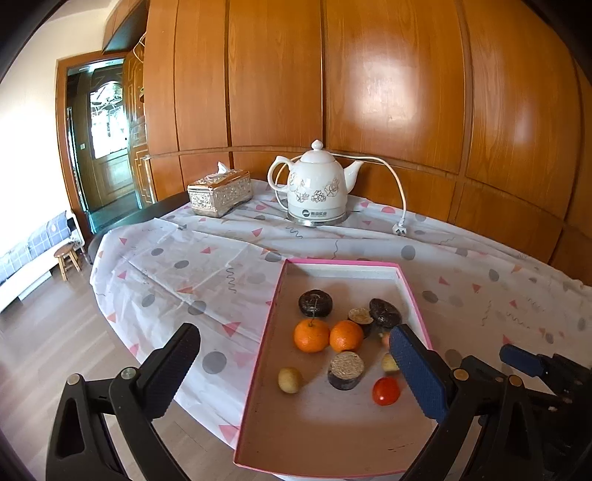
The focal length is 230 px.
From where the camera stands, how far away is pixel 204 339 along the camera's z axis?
263mm

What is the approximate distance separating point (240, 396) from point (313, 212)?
417 millimetres

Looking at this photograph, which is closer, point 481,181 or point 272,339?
point 272,339

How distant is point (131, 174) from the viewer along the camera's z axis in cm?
210.9

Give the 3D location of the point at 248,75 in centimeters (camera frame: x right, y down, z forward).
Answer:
(-15.3, -61.2, 57.1)

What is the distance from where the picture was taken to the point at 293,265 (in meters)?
0.37

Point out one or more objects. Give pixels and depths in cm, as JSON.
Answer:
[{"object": "kettle", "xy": [315, 189], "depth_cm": 48.9}, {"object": "cloth-covered counter", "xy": [207, 266], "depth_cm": 40.5}]

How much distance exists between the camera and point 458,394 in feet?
0.17

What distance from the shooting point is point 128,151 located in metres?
1.95

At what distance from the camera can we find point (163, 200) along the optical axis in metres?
0.79

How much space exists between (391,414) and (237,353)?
0.611 ft

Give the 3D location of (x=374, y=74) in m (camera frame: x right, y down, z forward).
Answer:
(0.205, -0.466, 0.411)

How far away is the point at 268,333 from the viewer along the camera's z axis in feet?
0.83

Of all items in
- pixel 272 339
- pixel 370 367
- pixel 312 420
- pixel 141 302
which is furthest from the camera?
pixel 141 302

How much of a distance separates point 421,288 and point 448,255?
13.5 cm

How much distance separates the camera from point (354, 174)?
507 millimetres

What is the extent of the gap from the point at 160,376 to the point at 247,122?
0.80 metres

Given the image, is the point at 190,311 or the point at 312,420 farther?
the point at 190,311
